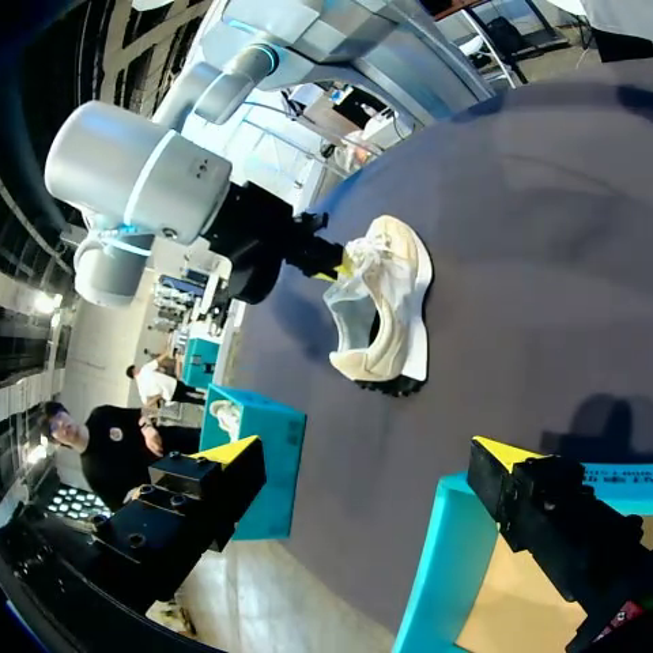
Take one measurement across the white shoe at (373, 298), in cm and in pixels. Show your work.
Physical size ≈ 13.6 cm
Opposite edges: (325, 295), (422, 302)
Size in the image = √((422 - 325)² + (302 - 295)²) = 97 px
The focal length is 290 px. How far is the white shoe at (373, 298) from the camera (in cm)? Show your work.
Distance = focal length · physical size / size in the image = 290 · 13.6 / 97 = 40.7 cm
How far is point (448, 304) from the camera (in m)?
0.382
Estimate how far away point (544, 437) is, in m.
0.239
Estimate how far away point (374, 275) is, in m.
0.360
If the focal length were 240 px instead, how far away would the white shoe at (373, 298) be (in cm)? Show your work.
Distance = focal length · physical size / size in the image = 240 · 13.6 / 97 = 33.6 cm
